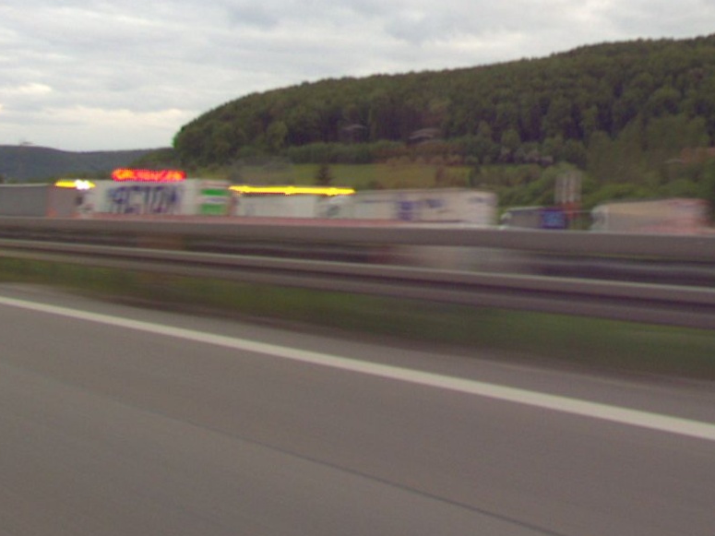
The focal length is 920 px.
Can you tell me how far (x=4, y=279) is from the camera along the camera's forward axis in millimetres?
18313

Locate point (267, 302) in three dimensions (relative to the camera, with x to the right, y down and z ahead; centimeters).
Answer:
(-117, 43, 1309)

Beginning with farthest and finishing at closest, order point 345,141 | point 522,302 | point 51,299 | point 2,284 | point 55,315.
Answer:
point 345,141
point 2,284
point 51,299
point 55,315
point 522,302

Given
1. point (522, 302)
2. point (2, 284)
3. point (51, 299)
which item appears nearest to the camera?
point (522, 302)

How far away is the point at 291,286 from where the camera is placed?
11.1 m

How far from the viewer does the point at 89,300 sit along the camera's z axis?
15089mm

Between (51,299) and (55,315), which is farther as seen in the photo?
(51,299)

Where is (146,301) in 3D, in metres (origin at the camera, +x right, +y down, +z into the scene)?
(-3.12, 0.45, 14.95)

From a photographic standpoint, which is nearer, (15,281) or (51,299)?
(51,299)

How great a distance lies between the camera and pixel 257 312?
504 inches

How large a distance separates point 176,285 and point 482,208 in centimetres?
5134

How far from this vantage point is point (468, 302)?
28.9ft

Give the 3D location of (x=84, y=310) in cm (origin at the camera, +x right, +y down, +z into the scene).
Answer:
(-356, 51, 1331)

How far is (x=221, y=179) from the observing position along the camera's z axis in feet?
214

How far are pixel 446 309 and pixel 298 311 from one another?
2.13 metres

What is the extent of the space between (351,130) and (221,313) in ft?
137

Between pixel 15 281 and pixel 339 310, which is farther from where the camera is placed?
pixel 15 281

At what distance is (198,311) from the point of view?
13.1 meters

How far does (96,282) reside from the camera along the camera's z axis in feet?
55.2

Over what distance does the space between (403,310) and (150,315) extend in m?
3.35

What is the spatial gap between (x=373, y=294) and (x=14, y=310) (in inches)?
238

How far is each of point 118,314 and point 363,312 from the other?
3.29 m

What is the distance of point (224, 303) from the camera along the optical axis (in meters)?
13.5
